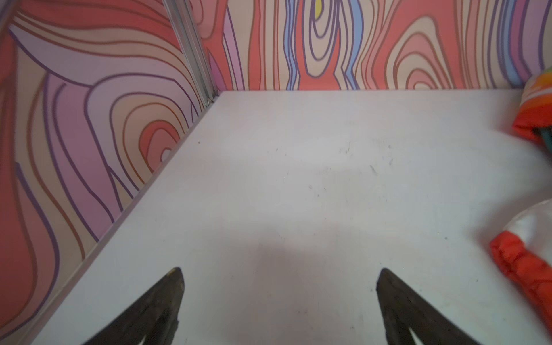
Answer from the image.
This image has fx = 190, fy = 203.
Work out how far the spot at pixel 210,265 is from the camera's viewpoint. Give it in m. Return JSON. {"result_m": 0.197}
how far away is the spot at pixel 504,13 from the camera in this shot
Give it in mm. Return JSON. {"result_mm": 309}
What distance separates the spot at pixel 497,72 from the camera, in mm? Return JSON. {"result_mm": 358}
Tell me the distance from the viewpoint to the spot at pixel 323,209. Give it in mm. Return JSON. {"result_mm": 224}
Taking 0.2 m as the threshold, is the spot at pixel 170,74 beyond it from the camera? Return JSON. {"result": true}
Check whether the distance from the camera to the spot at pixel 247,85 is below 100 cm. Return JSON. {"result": true}
